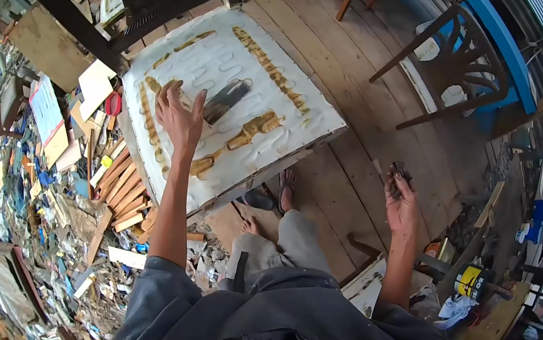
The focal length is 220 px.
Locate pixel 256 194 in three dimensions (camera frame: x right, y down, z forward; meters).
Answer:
(-0.085, 0.138, 1.232)

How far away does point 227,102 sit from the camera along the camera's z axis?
0.45 meters

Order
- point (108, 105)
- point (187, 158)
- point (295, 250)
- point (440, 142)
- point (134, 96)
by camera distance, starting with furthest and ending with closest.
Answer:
point (440, 142) > point (108, 105) > point (295, 250) > point (134, 96) > point (187, 158)

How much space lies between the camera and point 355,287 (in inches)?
36.00

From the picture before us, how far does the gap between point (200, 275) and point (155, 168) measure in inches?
49.29

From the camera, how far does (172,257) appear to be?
1.027 ft

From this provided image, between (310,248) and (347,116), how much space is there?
1.03m

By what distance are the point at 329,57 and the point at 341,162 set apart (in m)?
0.77

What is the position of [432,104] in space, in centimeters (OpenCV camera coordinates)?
(96.5, -37.2, 97.3)

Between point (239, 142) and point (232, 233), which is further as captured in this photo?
point (232, 233)

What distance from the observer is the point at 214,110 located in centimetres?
44.3

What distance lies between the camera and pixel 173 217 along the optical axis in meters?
0.34

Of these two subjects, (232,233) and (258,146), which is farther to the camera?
(232,233)

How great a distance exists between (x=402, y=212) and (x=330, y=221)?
100.6 centimetres

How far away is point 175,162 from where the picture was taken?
14.68 inches

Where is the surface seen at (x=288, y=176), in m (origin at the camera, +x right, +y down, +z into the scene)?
(0.101, 0.036, 1.253)

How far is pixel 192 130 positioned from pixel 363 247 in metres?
1.16

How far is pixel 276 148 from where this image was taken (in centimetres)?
47.4

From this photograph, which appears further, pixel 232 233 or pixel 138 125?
pixel 232 233

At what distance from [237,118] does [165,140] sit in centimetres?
17.6

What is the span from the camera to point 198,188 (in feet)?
1.51

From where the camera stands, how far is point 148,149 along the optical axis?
451 millimetres

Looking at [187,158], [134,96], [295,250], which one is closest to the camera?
[187,158]
